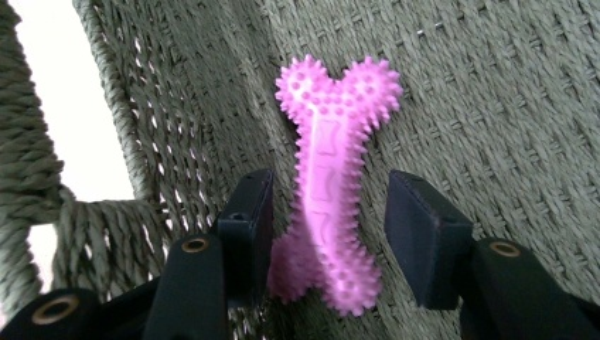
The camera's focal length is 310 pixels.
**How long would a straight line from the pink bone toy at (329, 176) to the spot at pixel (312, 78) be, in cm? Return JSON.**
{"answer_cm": 4.5}

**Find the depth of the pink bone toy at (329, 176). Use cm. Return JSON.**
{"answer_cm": 13.7}

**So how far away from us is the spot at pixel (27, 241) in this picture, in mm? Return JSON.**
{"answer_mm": 66}

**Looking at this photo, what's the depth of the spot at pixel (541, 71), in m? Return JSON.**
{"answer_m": 0.146}

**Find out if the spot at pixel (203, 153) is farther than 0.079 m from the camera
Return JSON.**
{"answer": true}

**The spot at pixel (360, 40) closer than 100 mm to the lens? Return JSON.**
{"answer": false}

